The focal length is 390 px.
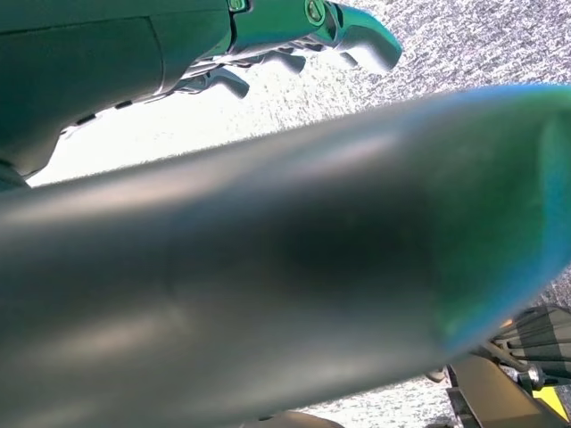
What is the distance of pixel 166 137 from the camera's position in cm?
90.7

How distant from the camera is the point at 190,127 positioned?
2.824ft

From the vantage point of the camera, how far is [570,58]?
0.469 m

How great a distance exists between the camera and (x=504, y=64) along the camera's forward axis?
511 mm

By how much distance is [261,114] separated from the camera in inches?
29.35

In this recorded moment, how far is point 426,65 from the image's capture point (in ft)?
1.871

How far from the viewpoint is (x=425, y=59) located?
571 mm

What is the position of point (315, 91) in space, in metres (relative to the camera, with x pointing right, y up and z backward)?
(0.053, 0.216, -0.679)

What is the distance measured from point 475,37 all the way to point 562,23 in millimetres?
101

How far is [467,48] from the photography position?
53.8 cm

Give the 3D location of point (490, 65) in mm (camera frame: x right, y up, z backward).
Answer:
(281, 204, -520)

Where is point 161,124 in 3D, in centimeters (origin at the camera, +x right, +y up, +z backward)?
(-29.4, 21.3, -91.9)

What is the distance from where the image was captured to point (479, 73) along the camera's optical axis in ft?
1.729
